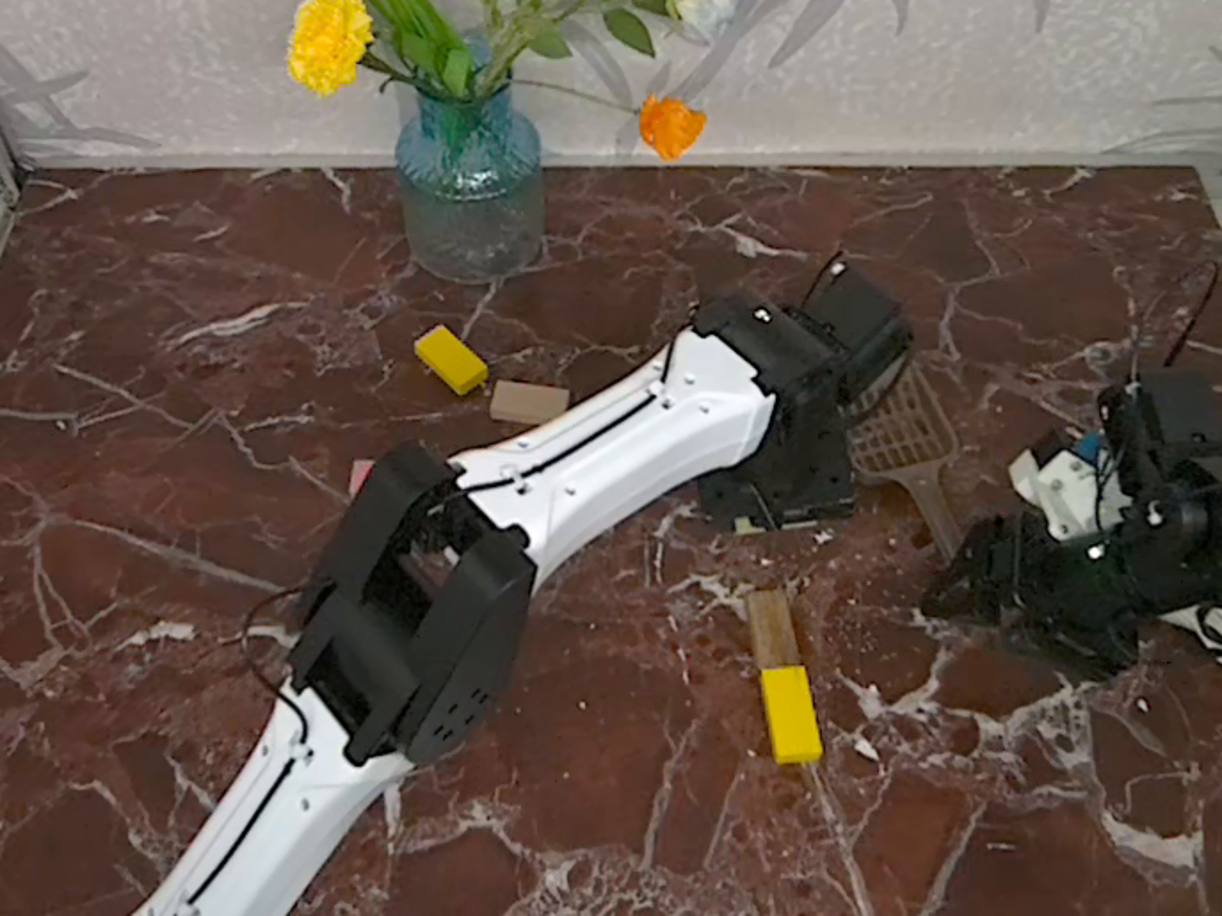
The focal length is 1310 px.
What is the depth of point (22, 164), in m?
1.252
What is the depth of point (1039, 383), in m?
1.079
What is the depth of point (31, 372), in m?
1.093
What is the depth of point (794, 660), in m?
0.913
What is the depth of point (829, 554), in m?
0.984
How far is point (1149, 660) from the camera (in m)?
0.926
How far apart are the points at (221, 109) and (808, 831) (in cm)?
80.0
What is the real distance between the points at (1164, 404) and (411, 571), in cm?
42.8
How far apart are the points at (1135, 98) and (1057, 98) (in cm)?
7.3
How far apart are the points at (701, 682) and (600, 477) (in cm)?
36.0
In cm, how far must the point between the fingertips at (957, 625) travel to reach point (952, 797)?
11.4
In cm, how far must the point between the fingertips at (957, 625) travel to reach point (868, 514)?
14.2
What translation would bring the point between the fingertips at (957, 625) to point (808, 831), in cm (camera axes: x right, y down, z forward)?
-10.3, 13.0, -1.8
